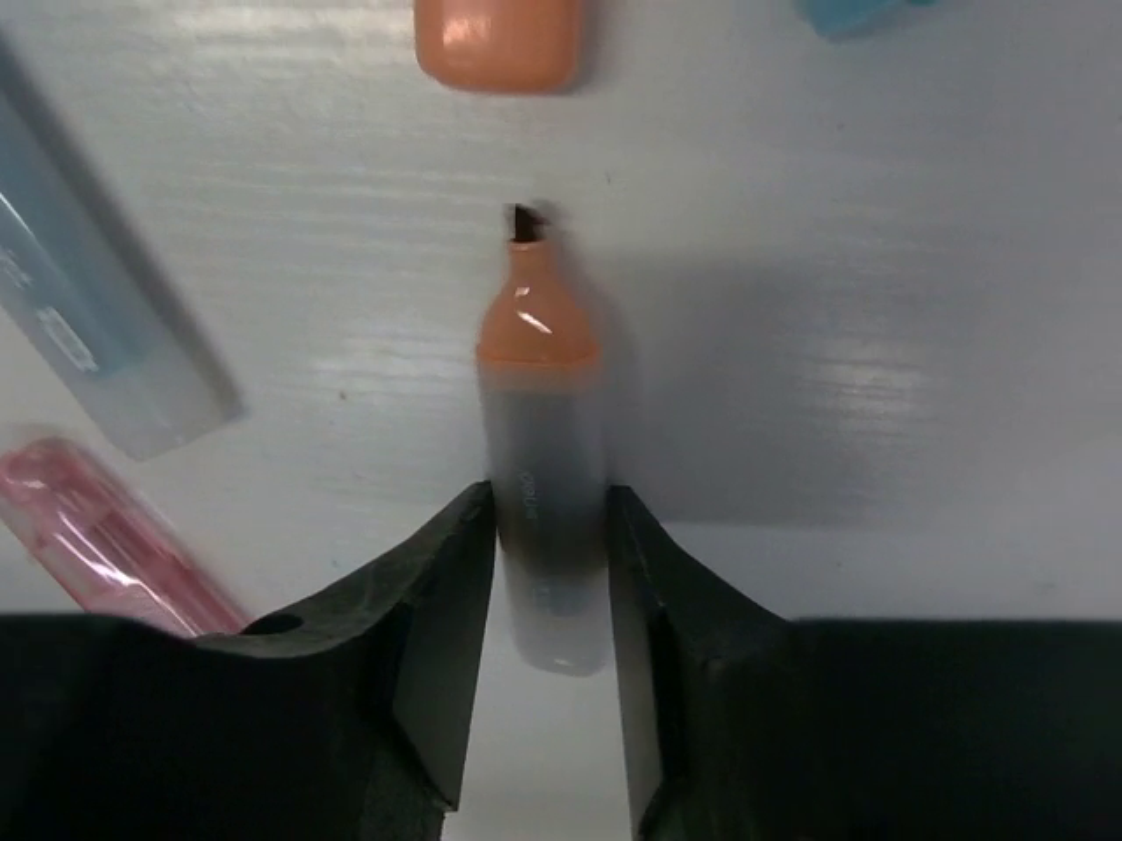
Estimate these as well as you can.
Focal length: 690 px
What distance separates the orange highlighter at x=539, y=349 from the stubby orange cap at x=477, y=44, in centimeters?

5.0 centimeters.

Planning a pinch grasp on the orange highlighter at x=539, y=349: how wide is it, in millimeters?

23 millimeters.

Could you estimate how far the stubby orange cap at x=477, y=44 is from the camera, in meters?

0.096 meters.

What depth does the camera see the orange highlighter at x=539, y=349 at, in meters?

0.124 meters.

